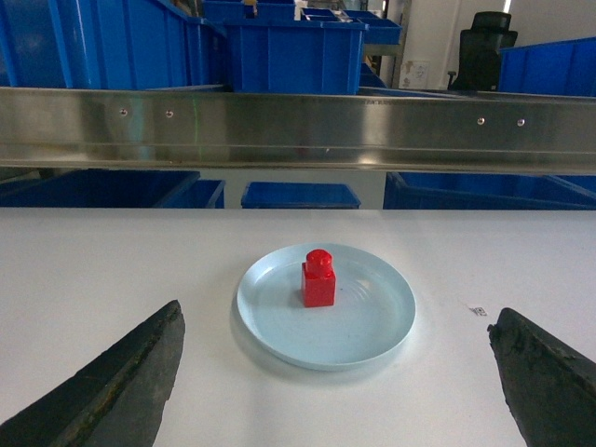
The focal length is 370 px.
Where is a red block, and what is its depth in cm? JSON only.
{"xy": [318, 278], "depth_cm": 37.3}
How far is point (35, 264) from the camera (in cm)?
44.2
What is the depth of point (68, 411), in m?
0.062
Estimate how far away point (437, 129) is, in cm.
49.8
